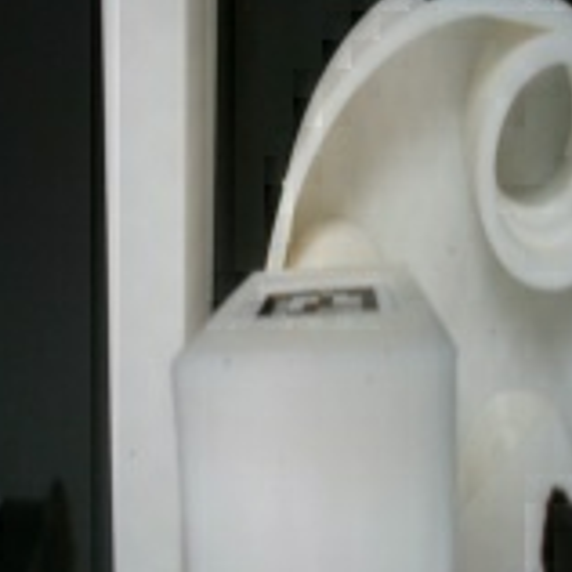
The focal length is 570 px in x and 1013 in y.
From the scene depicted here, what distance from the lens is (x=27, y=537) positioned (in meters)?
0.074

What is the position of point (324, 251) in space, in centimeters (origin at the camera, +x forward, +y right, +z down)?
(14.9, 1.0, -0.5)

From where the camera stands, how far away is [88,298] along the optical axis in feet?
0.594

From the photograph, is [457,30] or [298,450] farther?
[457,30]

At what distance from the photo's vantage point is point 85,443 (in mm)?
193

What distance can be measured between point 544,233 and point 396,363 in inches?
3.36

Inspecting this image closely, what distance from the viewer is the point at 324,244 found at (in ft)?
0.492

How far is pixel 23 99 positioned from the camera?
0.556 ft

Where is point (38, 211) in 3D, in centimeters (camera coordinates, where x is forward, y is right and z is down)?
(17.7, -7.8, -1.3)

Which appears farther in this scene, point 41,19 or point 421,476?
point 41,19

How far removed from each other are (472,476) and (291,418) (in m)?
0.094

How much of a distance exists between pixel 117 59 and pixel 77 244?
0.057 metres

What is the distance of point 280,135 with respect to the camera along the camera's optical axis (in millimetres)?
161

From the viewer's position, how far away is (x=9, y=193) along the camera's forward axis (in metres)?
0.177

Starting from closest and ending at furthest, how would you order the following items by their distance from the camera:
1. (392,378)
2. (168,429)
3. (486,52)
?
(392,378)
(486,52)
(168,429)

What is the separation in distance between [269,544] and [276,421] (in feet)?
0.034

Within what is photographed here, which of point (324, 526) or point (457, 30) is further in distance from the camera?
point (457, 30)

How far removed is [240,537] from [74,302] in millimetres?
123

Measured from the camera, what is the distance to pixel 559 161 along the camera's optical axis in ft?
0.472

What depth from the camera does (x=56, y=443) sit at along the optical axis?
0.194m

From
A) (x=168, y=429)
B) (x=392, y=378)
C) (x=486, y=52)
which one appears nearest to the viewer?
(x=392, y=378)

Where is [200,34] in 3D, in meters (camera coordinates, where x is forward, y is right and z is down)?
(0.141, -0.021, -0.035)
